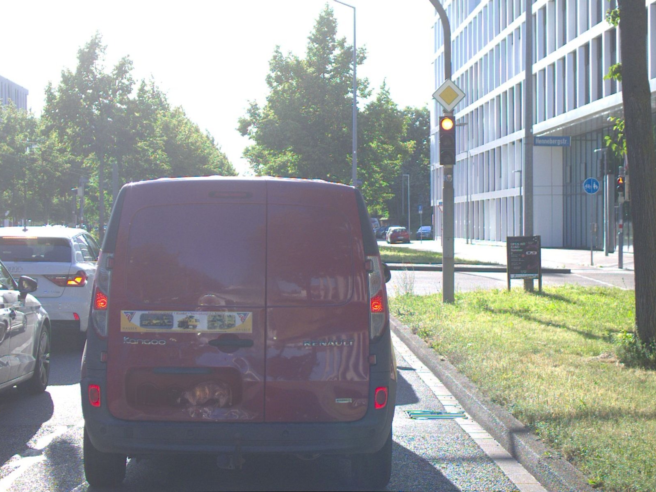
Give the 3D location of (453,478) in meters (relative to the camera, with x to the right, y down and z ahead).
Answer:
(0.78, 1.42, 8.70)

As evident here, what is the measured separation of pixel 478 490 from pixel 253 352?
5.77 feet

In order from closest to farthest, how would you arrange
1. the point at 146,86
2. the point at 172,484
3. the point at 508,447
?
the point at 172,484 < the point at 508,447 < the point at 146,86

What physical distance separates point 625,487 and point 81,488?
2.98 metres

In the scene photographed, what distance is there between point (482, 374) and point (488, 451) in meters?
3.18

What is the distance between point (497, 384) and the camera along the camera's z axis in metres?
12.2

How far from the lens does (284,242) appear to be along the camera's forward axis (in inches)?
295

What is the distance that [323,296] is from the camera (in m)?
7.52

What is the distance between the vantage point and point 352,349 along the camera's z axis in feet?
24.7

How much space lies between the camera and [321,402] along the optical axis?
7496 mm

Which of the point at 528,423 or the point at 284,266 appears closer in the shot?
the point at 284,266

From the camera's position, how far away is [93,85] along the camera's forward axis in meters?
67.4

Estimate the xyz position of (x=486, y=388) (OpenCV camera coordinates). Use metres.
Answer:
(1.37, 1.22, 12.17)

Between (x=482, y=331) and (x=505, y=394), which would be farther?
(x=482, y=331)

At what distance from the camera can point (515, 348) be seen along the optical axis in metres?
15.3

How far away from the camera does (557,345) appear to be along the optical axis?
52.5ft

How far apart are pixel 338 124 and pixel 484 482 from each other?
192 feet

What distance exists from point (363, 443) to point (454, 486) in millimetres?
1183

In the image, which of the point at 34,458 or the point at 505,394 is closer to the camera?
the point at 34,458

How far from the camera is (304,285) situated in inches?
295

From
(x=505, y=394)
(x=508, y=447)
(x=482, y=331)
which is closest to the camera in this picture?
(x=508, y=447)

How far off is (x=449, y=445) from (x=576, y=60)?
65.1 meters

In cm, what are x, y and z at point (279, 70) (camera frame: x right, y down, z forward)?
(-243, -864, 6958)
